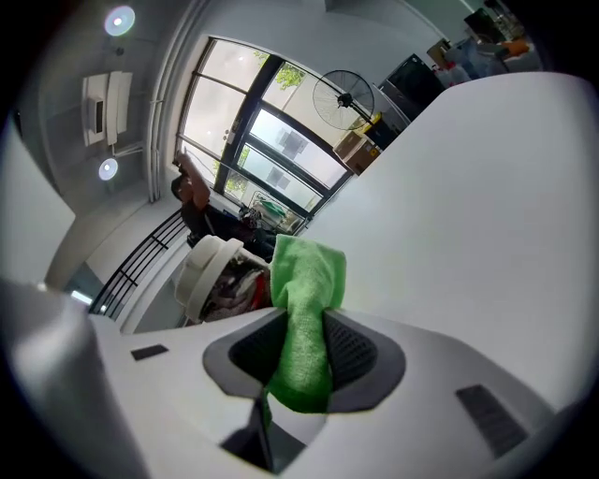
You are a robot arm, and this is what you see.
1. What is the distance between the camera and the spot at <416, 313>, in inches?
4.8
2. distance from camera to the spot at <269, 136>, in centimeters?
254.9
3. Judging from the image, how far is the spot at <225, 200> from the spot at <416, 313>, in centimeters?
433.3
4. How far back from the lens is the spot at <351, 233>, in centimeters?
31.9
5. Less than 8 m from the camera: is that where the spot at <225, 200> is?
Yes.
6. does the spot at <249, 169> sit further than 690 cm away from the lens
No.
